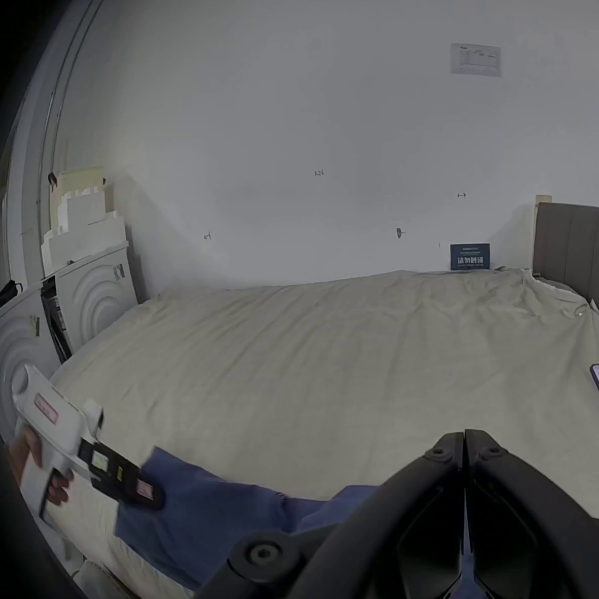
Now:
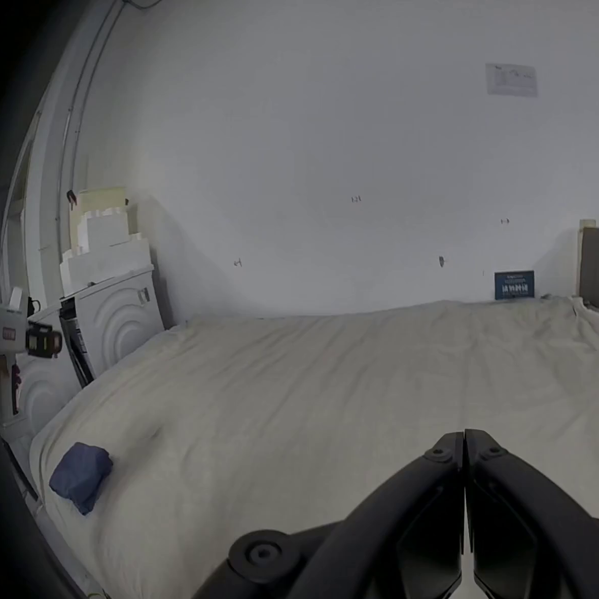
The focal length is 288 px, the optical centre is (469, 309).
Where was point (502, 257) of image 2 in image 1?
[458, 231]
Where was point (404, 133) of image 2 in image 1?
[367, 110]
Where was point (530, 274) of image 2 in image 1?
[486, 246]
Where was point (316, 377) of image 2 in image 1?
[270, 337]
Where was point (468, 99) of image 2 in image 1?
[431, 77]
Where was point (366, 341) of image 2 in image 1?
[321, 306]
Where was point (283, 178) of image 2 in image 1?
[252, 154]
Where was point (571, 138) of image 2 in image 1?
[532, 117]
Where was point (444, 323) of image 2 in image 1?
[396, 291]
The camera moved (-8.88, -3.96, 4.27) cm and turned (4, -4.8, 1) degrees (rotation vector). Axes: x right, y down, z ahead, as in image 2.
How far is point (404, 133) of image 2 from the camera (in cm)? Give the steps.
Same point in image 1: (367, 110)
Lens distortion: too large to triangulate
Depth by eye ≈ 100.6 cm
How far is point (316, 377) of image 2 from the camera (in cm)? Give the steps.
Same point in image 1: (270, 337)
Lens distortion: too large to triangulate
Depth by eye ≈ 62.1 cm
